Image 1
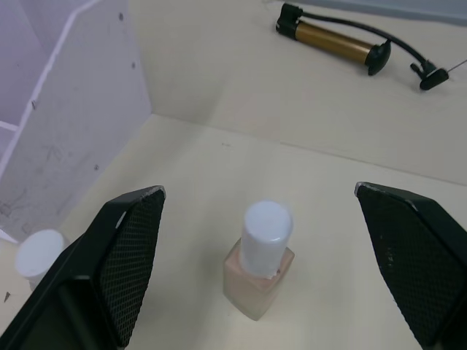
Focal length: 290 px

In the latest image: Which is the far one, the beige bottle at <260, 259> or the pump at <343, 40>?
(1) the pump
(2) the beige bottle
(1) the pump

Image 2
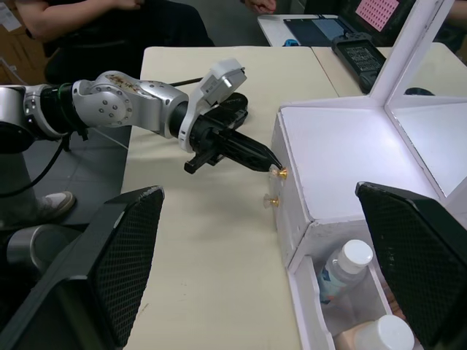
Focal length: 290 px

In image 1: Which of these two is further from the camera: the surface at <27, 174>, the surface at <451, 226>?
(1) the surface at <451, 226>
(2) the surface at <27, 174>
(2) the surface at <27, 174>

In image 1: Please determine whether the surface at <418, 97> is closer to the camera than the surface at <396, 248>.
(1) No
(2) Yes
(1) No

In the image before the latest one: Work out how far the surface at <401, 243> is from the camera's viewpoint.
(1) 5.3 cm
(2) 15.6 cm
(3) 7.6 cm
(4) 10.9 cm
(3) 7.6 cm

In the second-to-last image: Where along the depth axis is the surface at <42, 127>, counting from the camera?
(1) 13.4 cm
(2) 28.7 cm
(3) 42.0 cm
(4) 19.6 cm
(4) 19.6 cm

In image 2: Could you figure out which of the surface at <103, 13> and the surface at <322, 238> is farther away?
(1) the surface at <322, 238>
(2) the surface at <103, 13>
(2) the surface at <103, 13>

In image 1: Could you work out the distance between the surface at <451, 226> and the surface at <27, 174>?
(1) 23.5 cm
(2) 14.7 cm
(1) 23.5 cm

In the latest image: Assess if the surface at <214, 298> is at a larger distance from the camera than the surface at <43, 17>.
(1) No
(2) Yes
(1) No

